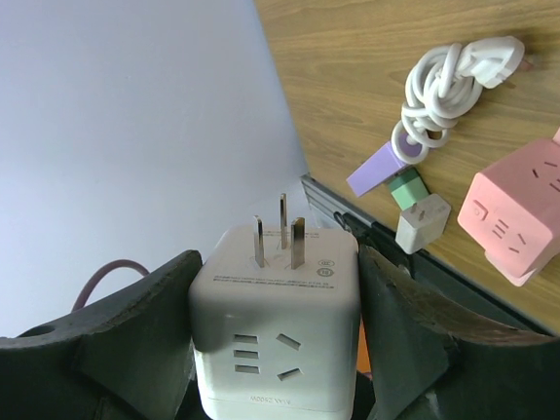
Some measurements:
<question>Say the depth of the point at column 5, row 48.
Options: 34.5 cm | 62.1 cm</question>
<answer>62.1 cm</answer>
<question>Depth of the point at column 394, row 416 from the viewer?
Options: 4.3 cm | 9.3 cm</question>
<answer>9.3 cm</answer>
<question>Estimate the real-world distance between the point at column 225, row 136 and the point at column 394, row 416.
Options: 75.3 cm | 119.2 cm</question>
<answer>75.3 cm</answer>
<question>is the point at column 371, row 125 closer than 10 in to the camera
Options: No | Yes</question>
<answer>No</answer>
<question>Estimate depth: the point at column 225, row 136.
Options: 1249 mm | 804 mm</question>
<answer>804 mm</answer>
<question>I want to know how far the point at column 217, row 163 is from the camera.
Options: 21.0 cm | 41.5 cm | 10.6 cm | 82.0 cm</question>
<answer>82.0 cm</answer>
